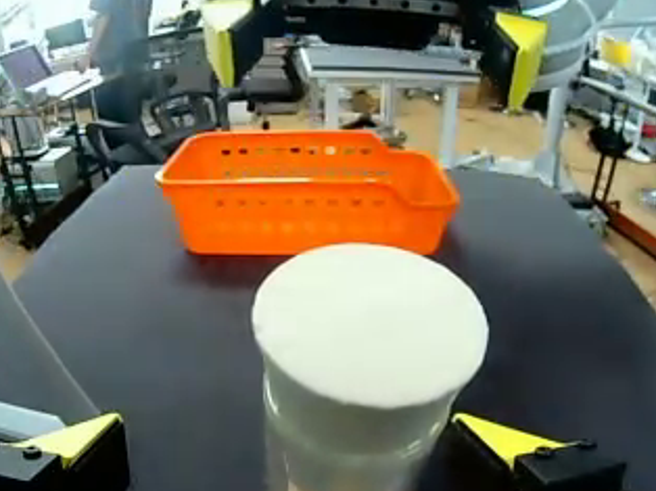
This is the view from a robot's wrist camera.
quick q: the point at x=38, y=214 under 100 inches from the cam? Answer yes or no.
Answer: Yes.
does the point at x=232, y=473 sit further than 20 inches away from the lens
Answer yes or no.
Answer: No.
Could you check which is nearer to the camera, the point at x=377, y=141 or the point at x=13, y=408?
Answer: The point at x=13, y=408.
